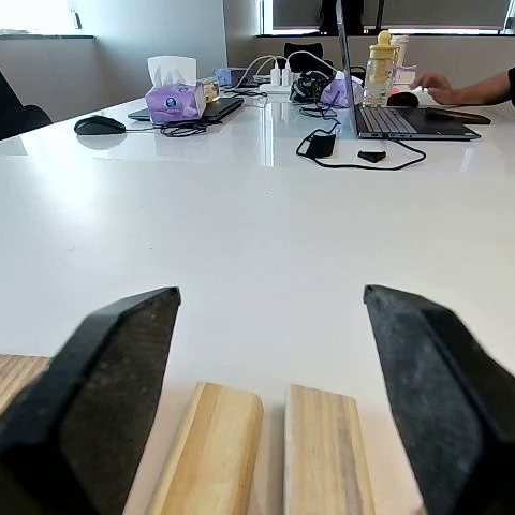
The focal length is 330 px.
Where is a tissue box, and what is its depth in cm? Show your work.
Location: (178, 102)
Edge pixels: (147, 106), (204, 100)
Size in pixels = sqrt((204 - 147)^2 + (106 - 100)^2) = 57 px
True size ≈ 12.8 cm
Depth = focal length * true size / size in pixels = 330 * 12.8 / 57 = 74.1 cm
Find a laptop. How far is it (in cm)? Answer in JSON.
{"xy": [373, 122], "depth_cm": 69.1}
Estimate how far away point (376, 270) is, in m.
0.266
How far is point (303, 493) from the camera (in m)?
0.123
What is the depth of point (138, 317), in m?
0.076
